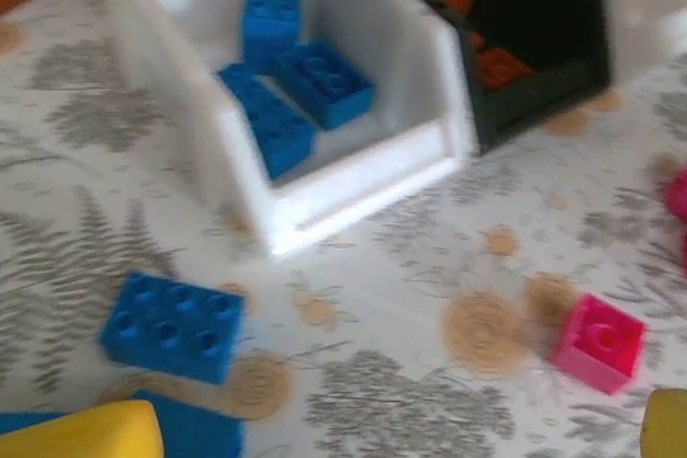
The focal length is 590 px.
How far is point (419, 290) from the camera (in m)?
0.279
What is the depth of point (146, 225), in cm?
27.2
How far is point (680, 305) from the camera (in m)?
0.303
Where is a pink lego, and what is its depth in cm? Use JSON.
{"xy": [600, 348], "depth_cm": 25.3}
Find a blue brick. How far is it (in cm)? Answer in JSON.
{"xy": [167, 326], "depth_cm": 22.3}
